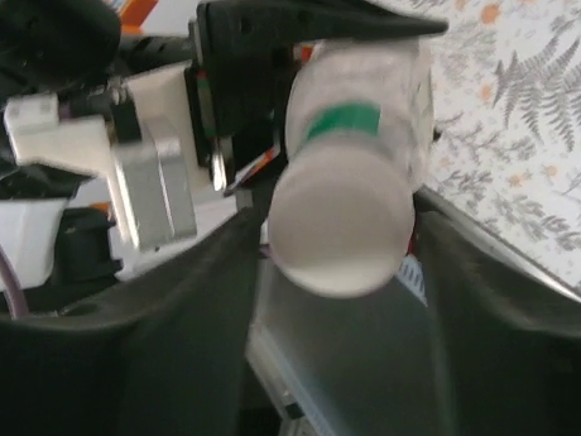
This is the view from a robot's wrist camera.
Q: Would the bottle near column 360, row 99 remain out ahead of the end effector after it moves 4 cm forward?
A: yes
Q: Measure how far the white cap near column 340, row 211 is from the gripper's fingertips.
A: 0.7 in
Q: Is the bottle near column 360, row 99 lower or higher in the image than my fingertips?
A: higher
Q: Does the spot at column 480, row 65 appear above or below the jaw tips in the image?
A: above
